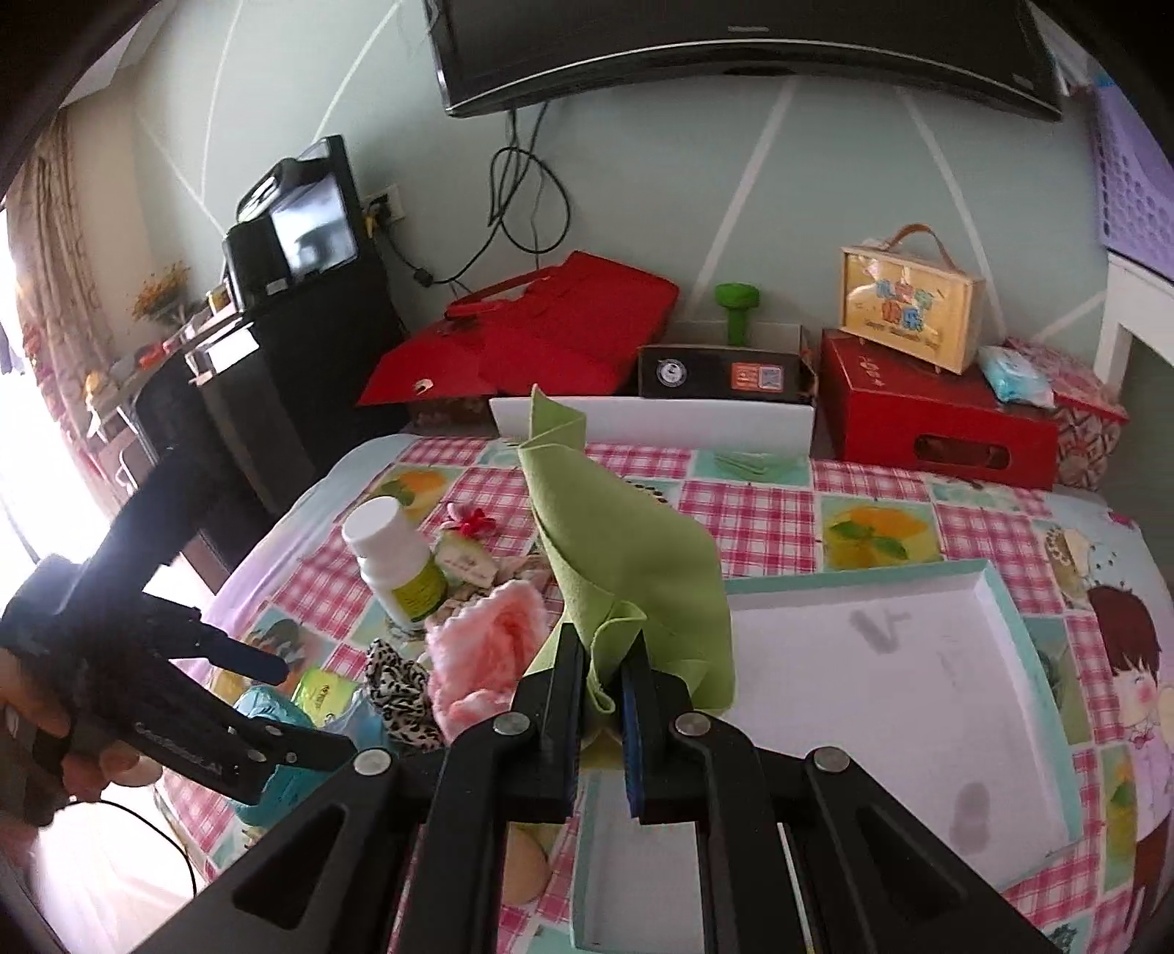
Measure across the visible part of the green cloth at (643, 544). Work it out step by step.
True size ≈ 4.3 cm
Endpoints: (552, 567), (705, 530)
Size in the image = sqrt((705 - 552)^2 + (567 - 530)^2) = 157 px
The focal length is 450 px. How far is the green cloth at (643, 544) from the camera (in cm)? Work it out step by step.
Distance = focal length * true size / size in the image = 450 * 4.3 / 157 = 12.3 cm
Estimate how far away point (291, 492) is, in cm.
84.2
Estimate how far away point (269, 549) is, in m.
0.456
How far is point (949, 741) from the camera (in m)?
0.187
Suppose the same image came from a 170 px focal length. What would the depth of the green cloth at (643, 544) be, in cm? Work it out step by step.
Distance = focal length * true size / size in the image = 170 * 4.3 / 157 = 4.7 cm
